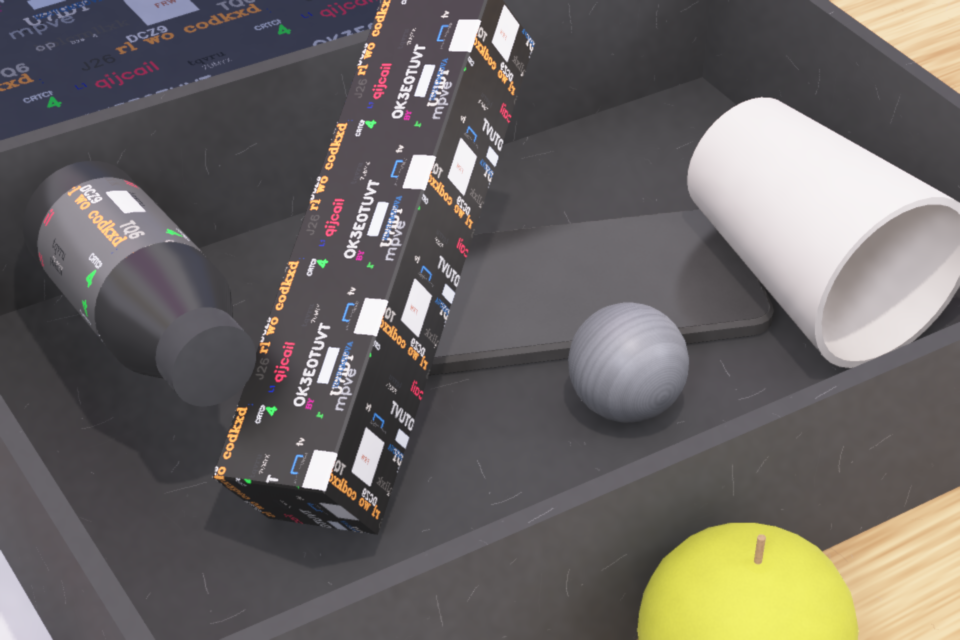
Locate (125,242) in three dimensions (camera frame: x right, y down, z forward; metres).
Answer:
(-0.120, -0.026, 0.678)

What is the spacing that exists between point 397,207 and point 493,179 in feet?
0.553

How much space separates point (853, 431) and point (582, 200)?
0.212 m

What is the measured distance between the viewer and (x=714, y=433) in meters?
0.614

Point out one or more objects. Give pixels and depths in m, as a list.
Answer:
- cup [818,219]: 0.715 m
- box [376,265]: 0.663 m

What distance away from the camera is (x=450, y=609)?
585 mm

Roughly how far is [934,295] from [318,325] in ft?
0.794

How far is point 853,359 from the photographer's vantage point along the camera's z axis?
2.435 feet

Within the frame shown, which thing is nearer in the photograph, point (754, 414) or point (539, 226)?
point (754, 414)

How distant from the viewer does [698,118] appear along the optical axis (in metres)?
0.872

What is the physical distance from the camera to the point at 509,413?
725mm

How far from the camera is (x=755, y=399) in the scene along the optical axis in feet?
2.405

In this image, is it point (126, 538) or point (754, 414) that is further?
point (126, 538)

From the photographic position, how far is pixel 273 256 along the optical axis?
793 mm

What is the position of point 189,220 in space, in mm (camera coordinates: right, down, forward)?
(-114, -39, 785)

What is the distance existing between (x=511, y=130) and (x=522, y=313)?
12.4 cm

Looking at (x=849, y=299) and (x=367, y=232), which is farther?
(x=849, y=299)

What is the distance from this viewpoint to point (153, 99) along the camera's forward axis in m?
0.748
